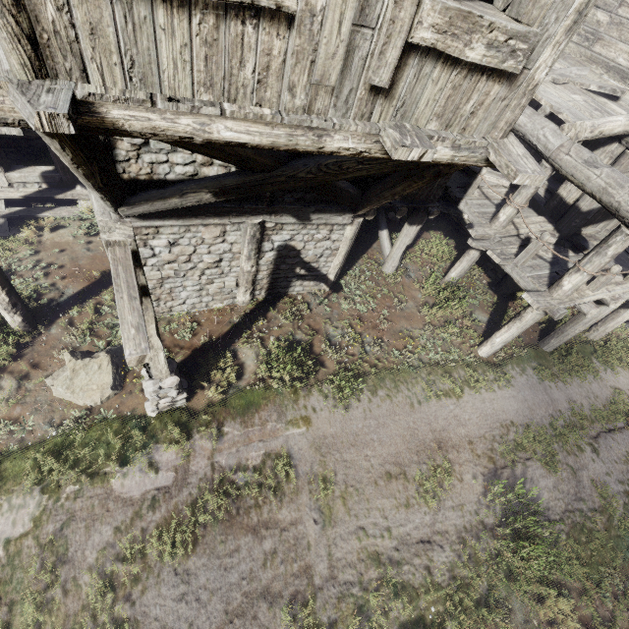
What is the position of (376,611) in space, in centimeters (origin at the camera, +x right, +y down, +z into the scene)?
(108, 516, 546)

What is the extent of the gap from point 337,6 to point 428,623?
28.2 feet

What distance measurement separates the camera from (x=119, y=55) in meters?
2.21

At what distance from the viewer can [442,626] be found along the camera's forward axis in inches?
217

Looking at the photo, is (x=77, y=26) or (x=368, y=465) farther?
(x=368, y=465)

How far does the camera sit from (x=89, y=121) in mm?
2365

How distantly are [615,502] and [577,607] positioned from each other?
2.53 metres

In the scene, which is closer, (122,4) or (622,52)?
(122,4)

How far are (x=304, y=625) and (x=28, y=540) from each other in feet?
15.5

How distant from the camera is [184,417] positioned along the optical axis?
21.7ft

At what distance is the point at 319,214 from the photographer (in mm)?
6742

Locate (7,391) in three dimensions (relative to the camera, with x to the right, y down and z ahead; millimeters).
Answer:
(-6207, 1559, 6355)

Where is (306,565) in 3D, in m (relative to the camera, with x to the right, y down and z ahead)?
(-0.15, 4.47, 5.60)

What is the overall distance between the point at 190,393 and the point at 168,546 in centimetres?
278

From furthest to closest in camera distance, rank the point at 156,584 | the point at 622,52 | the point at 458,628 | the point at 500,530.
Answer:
the point at 622,52, the point at 500,530, the point at 458,628, the point at 156,584

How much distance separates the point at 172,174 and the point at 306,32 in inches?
141

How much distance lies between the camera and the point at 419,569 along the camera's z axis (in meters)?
5.88

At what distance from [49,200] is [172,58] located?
33.6 feet

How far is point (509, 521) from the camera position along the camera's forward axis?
6.61 metres

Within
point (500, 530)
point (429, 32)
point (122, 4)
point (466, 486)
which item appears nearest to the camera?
point (122, 4)

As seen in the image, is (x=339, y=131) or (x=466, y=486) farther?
(x=466, y=486)

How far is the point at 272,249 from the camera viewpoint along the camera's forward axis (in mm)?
7262

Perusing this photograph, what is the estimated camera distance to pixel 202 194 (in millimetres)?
4691
